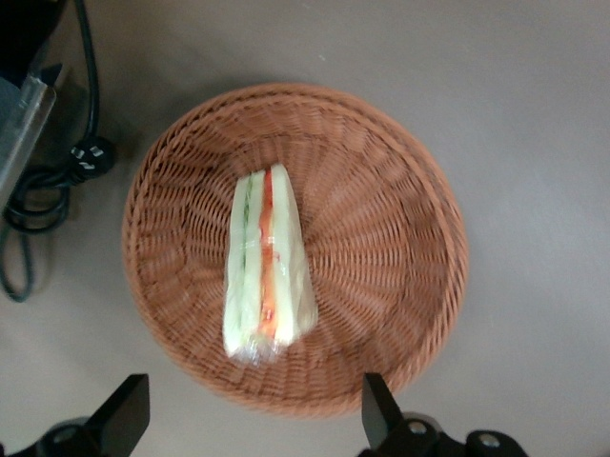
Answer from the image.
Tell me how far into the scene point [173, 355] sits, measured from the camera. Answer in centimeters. Looks like 32.1 centimeters.
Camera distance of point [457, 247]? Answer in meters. About 0.286 meters from the camera.
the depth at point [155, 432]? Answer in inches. About 16.9 inches.
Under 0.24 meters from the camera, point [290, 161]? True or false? false
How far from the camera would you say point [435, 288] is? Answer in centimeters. I'd say 30.5 centimeters.
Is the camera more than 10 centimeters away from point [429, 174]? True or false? true
